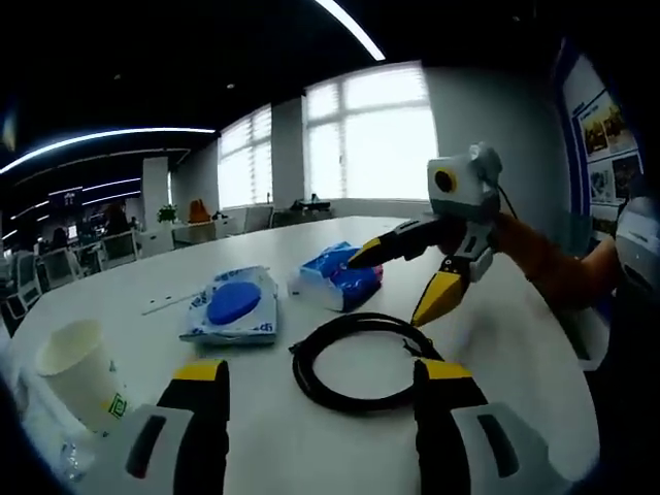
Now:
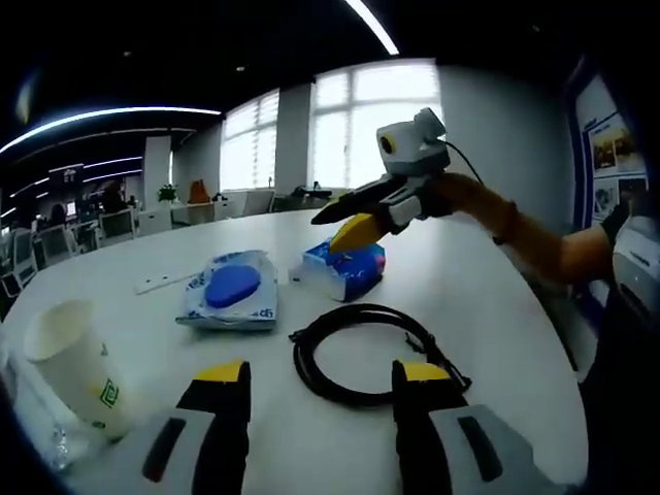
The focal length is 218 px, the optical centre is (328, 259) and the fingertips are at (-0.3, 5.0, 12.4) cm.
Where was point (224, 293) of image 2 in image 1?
[225, 310]
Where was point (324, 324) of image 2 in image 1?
[322, 335]
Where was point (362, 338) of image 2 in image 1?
[360, 347]
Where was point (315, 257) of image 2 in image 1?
[311, 270]
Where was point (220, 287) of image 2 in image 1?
[221, 304]
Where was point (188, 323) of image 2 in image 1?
[191, 340]
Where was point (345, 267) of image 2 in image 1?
[342, 278]
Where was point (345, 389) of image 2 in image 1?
[345, 397]
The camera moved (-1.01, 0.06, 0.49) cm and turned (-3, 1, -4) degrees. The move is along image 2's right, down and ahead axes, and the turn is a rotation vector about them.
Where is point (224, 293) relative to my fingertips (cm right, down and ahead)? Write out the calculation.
In image 1: (225, 310)
Lens distortion: small
Without the rotation = (225, 310) rotated by (3, -1, 4) degrees = (218, 291)
Disparity in x = 218 - 224 = -6 px, too small to triangulate
Depth by eye: about 24.0 cm
Right of the camera: about -12.6 cm
Down from the camera: about 4.1 cm
From the fingertips = (right, down, depth) - fingertips = (-12.6, 4.1, 24.0) - (-0.3, 5.0, 12.4) = (-12.3, -0.9, 11.6) cm
Is that point where the fingertips would close? no
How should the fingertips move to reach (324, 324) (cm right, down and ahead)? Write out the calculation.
In image 1: (322, 335)
Lens distortion: small
Without the rotation = (322, 335) rotated by (3, -1, 4) degrees = (314, 322)
Disparity in x = 314 - 324 = -10 px
Pixels from centre = 314 - 328 = -14 px
Depth = (focal length * move right - pixels from centre * move ahead) / disparity = (218 * (-1.01) - (-14) * 0.49) / (-10) = (-220.18 - (-6.86)) / (-10) = -213.32 / (-10) = 21.3 cm
Right of the camera: about -0.4 cm
Down from the camera: about 6.6 cm
From the fingertips = (right, down, depth) - fingertips = (-0.4, 6.6, 21.3) - (-0.3, 5.0, 12.4) = (-0.1, 1.6, 8.9) cm
Is that point where the fingertips would close? no
